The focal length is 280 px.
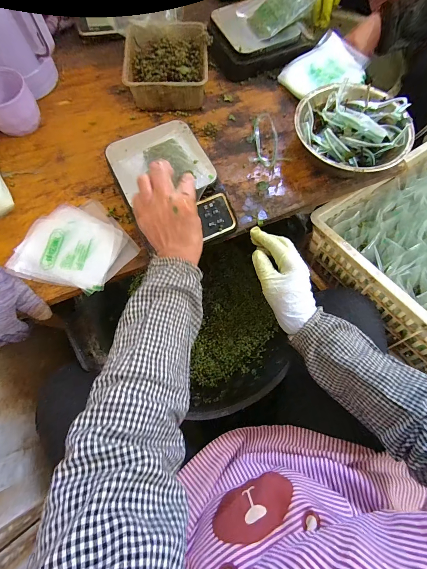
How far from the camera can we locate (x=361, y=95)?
49.4 cm

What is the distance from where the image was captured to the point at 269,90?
0.564 metres

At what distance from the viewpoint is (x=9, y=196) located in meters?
0.468

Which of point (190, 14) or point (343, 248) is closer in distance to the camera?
point (343, 248)

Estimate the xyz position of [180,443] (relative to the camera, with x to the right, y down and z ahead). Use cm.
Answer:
(-3.2, 15.1, 26.2)

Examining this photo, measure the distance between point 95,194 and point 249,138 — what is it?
302mm

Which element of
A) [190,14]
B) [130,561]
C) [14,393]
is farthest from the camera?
[190,14]

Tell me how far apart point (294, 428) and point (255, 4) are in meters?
0.778

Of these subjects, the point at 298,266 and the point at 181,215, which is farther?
the point at 298,266

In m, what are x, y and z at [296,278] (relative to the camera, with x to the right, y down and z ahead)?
(0.108, -0.008, 0.362)

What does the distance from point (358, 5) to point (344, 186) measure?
0.701m

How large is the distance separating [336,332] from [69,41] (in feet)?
2.699

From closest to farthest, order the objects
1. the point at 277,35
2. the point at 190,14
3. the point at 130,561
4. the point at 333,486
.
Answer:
1. the point at 130,561
2. the point at 333,486
3. the point at 277,35
4. the point at 190,14

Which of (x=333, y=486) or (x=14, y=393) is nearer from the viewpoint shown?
(x=333, y=486)

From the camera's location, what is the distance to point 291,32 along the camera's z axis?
1.787 feet

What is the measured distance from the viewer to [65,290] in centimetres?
42.5

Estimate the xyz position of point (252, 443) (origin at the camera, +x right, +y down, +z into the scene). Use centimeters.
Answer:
(5.8, 23.7, 41.2)

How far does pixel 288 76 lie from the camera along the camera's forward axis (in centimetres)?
56.3

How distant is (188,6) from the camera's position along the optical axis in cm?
62.2

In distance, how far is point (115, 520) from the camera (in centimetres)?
17.7

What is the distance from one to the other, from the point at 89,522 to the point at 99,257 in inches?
13.42

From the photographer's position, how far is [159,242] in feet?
1.077

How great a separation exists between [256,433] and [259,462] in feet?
0.128
